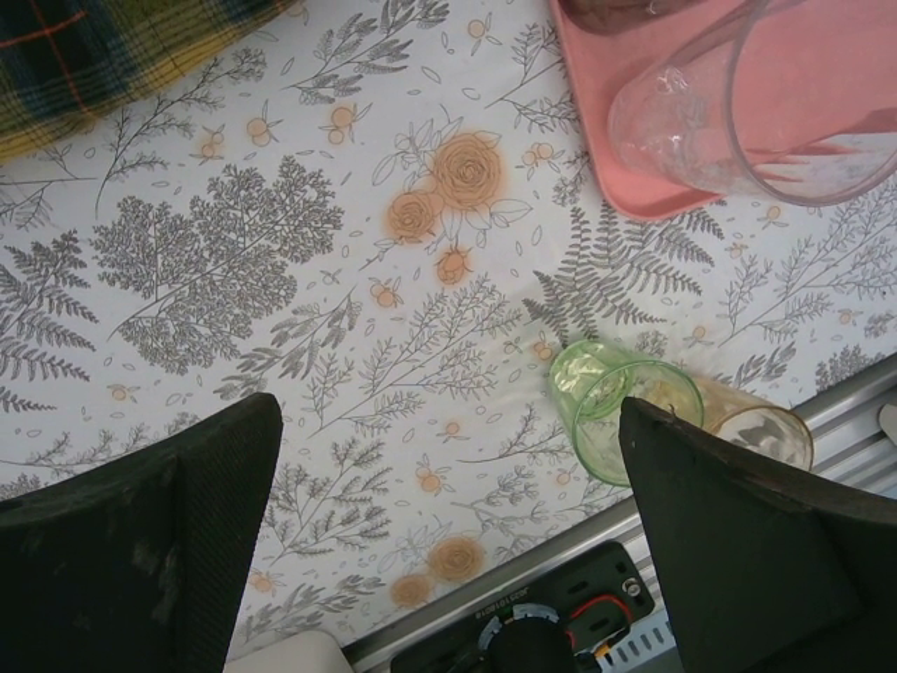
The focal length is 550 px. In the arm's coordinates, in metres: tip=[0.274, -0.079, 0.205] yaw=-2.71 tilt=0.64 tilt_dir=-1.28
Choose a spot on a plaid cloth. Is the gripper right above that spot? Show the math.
Plaid cloth: at (79, 59)
Where the gripper would land: (419, 292)
Error right in the picture ≈ -0.167 m
Error up in the picture ≈ 0.125 m
Picture right, in the arm's axes = (cos(yaw), sin(yaw)) = (cos(-2.71), sin(-2.71)) = (-0.908, -0.418)
Picture up, in the arm's axes = (-sin(yaw), cos(yaw)) = (0.418, -0.908)
Move = error right * picture right + error up * picture up = -0.167 * (-0.908, -0.418) + 0.125 * (0.418, -0.908) = (0.204, -0.044) m
Target = tip + move = (0.274, -0.079) + (0.204, -0.044) = (0.478, -0.123) m
Distance to move = sqrt(0.204^2 + (-0.044)^2) = 0.209 m
Lined up (within 0.02 m)? 0.209 >= 0.02, so no
